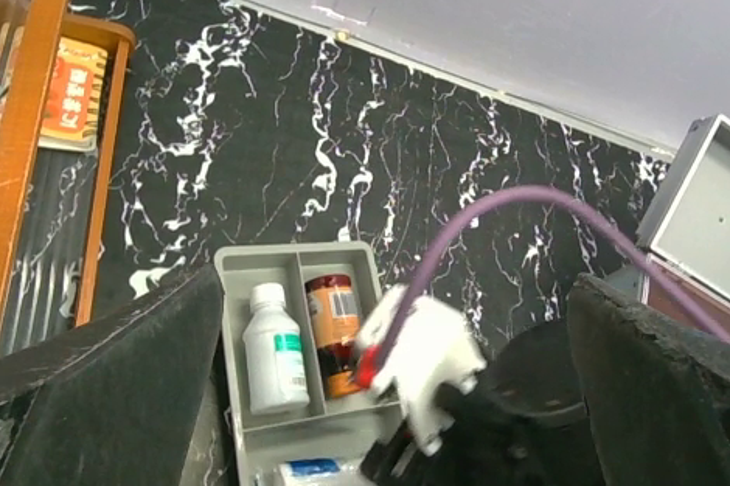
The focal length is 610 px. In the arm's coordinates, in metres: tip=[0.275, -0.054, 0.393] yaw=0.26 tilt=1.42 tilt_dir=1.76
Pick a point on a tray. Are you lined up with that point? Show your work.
Tray: pixel (339, 427)
Spot straight below the gripper: (174, 467)
Error right in the picture: about 0.127 m
Error up in the picture: about 0.041 m
Picture right, in the arm's axes = (cos(yaw), sin(yaw)) = (cos(0.26), sin(0.26)) = (0.966, 0.257)
Picture up, in the arm's axes = (-sin(yaw), cos(yaw)) = (-0.257, 0.966)
Move = error right * picture right + error up * picture up = 0.127 * (0.966, 0.257) + 0.041 * (-0.257, 0.966) = (0.112, 0.072) m
New position = tip + move = (0.275, -0.054) + (0.112, 0.072) = (0.387, 0.018) m
Distance to move = sqrt(0.112^2 + 0.072^2) = 0.133 m
Lined up (within 0.02 m)? 0.133 >= 0.02, so no
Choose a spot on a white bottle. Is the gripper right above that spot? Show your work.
White bottle: pixel (274, 348)
Spot straight below the gripper: (174, 467)
Error right in the picture: about 0.054 m
Error up in the picture: about 0.086 m
Picture right, in the arm's axes = (cos(yaw), sin(yaw)) = (cos(0.26), sin(0.26)) = (0.966, 0.257)
Picture up, in the arm's axes = (-sin(yaw), cos(yaw)) = (-0.257, 0.966)
Move = error right * picture right + error up * picture up = 0.054 * (0.966, 0.257) + 0.086 * (-0.257, 0.966) = (0.030, 0.097) m
New position = tip + move = (0.275, -0.054) + (0.030, 0.097) = (0.305, 0.043) m
Distance to move = sqrt(0.030^2 + 0.097^2) = 0.102 m
Lined up (within 0.02 m)? 0.102 >= 0.02, so no
